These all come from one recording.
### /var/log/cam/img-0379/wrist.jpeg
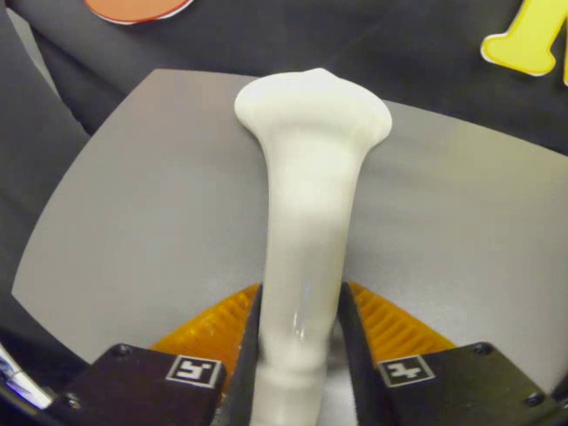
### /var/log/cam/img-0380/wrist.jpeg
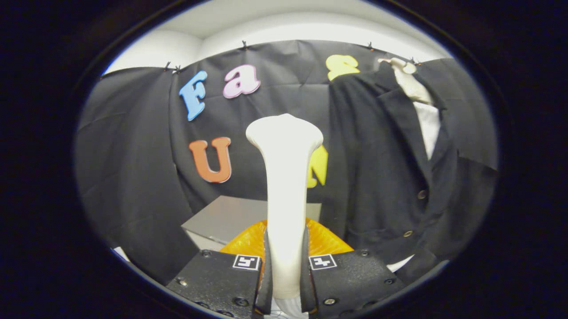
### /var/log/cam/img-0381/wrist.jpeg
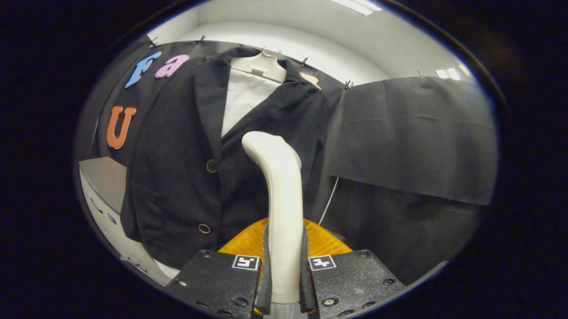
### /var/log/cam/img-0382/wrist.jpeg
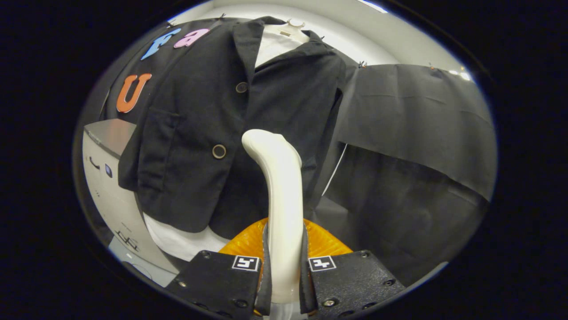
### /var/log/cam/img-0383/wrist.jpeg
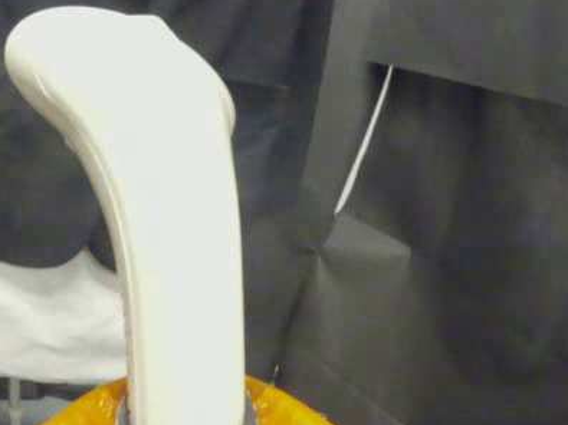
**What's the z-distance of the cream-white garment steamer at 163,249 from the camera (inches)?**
~4.8 inches.

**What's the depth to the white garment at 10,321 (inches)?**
~16.3 inches.

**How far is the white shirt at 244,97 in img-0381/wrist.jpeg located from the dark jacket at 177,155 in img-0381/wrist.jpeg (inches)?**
~6.3 inches.

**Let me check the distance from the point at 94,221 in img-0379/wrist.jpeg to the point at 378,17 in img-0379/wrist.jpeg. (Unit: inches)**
~13.7 inches.

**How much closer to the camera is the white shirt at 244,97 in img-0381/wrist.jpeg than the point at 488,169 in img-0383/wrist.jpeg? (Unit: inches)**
23.9 inches.

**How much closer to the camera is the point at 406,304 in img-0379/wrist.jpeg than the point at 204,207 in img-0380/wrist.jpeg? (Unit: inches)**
26.3 inches.

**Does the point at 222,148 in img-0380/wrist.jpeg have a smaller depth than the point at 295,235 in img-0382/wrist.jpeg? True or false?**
False.

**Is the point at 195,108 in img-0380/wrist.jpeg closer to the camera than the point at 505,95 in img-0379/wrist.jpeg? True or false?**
False.

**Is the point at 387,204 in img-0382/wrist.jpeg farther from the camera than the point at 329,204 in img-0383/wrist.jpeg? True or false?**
False.

